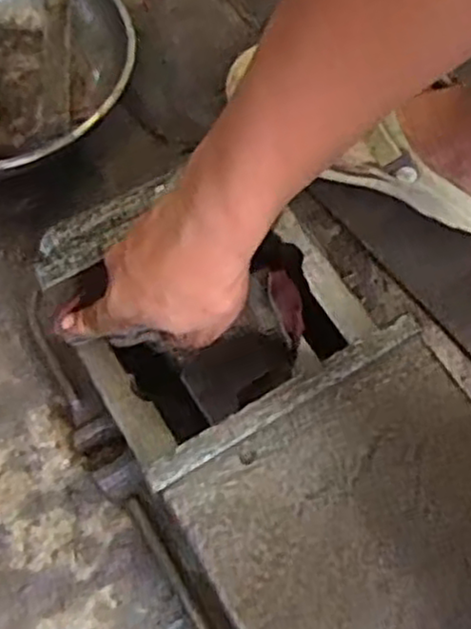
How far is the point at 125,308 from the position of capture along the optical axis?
0.405 m

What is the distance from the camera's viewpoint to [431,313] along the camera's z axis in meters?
0.559

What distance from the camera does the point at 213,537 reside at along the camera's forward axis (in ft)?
1.250

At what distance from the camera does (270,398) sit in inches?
16.25

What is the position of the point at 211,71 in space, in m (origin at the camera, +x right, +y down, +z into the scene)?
(-0.020, -0.217, 0.656)

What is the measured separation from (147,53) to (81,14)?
0.087 m

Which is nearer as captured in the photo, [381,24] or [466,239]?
[381,24]

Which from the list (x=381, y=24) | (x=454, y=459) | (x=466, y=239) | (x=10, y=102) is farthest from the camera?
(x=10, y=102)

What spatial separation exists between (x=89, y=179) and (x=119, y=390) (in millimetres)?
245

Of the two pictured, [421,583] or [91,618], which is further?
[91,618]

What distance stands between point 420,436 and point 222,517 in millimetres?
118

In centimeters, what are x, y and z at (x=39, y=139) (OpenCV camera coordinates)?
(-16.9, -15.2, 64.8)

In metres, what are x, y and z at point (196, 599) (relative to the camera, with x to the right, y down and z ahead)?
(-0.023, 0.177, 0.453)

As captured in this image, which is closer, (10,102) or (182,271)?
(182,271)

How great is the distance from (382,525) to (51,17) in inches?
21.08

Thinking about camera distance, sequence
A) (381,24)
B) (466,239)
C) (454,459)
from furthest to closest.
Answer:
(466,239)
(454,459)
(381,24)

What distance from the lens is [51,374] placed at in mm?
542

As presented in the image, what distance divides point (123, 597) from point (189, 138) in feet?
1.257

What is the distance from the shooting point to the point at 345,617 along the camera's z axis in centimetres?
36.3

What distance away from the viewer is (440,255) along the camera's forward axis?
1.877 feet

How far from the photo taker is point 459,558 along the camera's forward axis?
37.4 cm

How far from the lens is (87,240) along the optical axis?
46.3 cm
